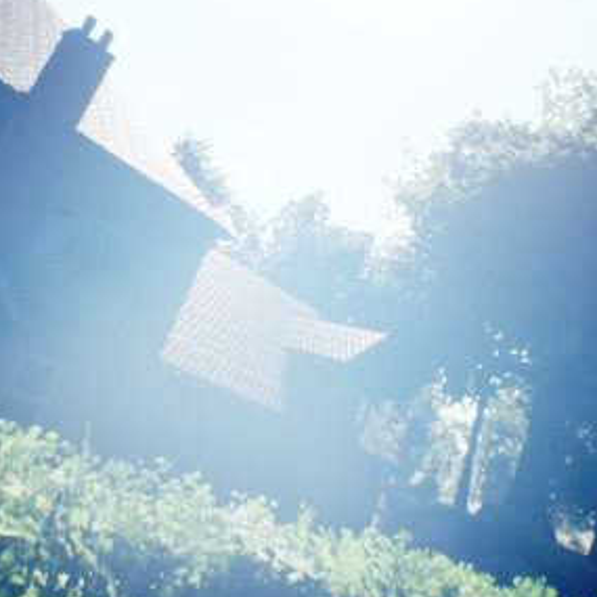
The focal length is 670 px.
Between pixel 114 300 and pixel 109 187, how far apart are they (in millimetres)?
2527

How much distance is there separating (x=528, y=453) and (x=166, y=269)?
39.2m

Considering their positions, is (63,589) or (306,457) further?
(306,457)

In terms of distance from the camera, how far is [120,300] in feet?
50.1

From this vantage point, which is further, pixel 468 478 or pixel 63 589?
pixel 468 478

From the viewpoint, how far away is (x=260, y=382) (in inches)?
755

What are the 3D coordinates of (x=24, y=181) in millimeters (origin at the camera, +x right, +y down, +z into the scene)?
(-5291, -2320, 12713)

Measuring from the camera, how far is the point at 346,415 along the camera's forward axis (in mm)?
21631

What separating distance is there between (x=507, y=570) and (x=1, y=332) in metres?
24.2

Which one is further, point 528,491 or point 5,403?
point 528,491

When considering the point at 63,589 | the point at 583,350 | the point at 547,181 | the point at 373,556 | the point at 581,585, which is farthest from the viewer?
the point at 583,350

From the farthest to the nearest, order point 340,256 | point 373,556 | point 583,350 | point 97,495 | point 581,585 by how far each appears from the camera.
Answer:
1. point 340,256
2. point 583,350
3. point 581,585
4. point 373,556
5. point 97,495

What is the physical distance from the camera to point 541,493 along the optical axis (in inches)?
1872

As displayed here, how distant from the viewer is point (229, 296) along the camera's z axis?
2136 centimetres

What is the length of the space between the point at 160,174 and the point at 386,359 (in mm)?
9945

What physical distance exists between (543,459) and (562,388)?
16.3ft

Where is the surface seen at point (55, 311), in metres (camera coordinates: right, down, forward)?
(-5.08, 0.16, 14.25)

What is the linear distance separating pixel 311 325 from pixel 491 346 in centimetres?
2988

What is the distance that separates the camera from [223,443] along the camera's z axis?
1798 cm

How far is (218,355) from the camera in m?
18.3

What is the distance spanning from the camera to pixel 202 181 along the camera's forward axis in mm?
58708

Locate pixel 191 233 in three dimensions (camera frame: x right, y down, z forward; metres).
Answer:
(-2.61, -1.68, 16.34)

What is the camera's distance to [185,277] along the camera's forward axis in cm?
1640
